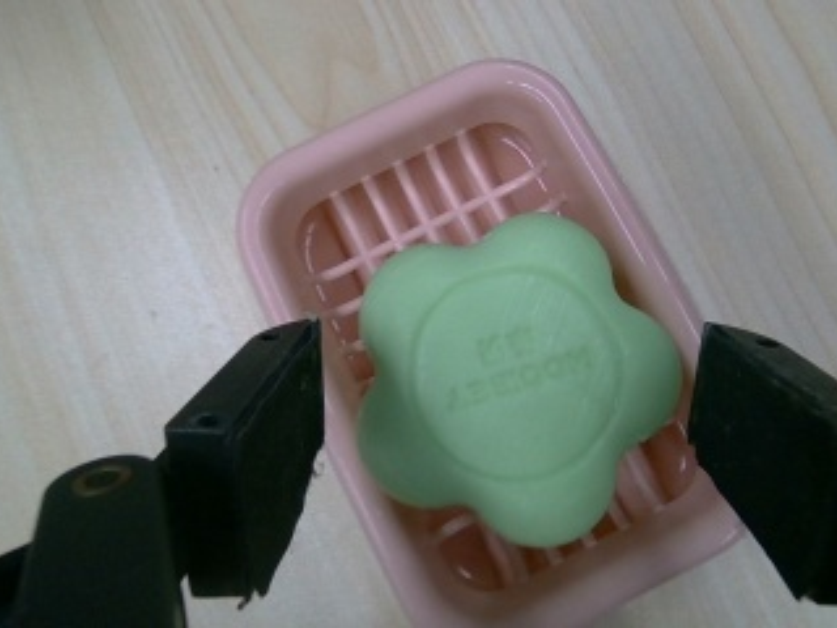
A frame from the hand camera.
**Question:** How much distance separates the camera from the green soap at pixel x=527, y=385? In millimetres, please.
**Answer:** 104

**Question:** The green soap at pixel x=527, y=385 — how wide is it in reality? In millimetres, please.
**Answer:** 57

